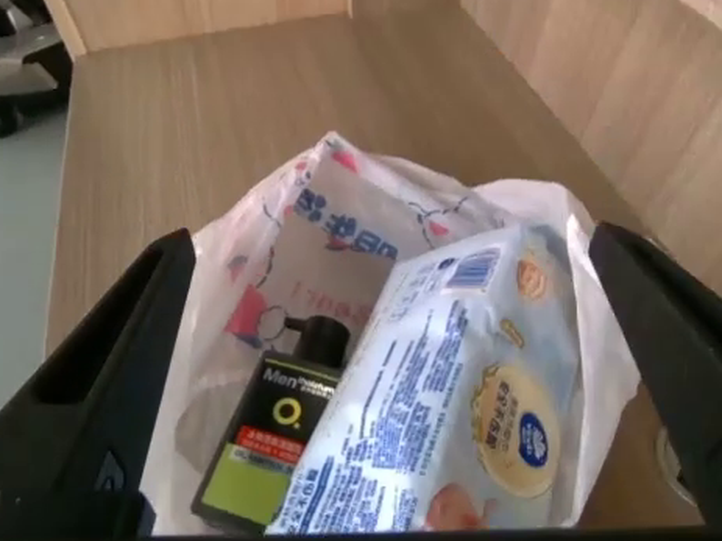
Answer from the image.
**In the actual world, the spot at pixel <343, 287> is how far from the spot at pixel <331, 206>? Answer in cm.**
5.9 cm

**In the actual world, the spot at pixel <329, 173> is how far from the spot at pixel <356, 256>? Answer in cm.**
6.3 cm

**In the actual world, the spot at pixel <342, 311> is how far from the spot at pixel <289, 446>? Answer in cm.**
11.2 cm

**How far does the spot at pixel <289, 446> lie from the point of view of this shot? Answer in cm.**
28.1 cm

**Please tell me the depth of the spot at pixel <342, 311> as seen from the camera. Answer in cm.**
36.6 cm

